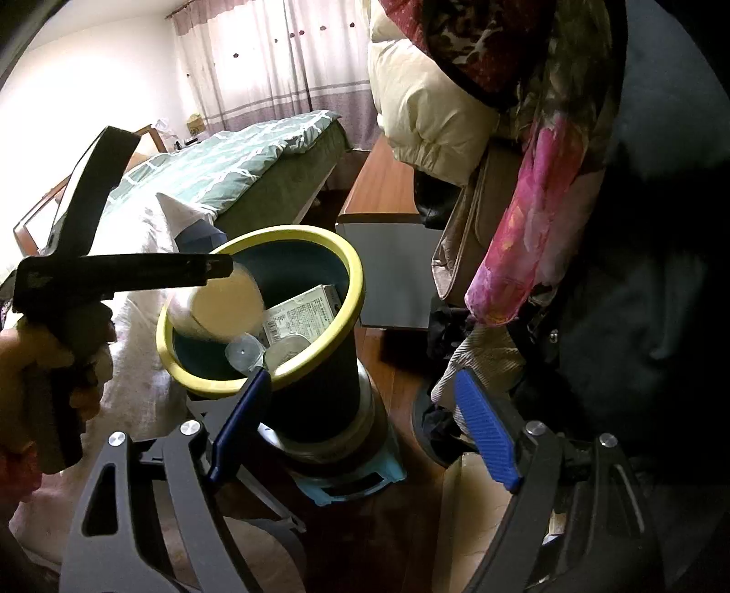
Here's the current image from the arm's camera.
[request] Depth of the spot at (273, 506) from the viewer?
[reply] Roughly 517 millimetres.
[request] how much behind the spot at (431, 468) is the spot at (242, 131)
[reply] I'd say 1086 millimetres.
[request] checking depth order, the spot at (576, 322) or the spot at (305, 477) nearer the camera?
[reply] It looks like the spot at (576, 322) is nearer.
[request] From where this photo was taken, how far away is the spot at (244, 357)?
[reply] Around 245 millimetres.
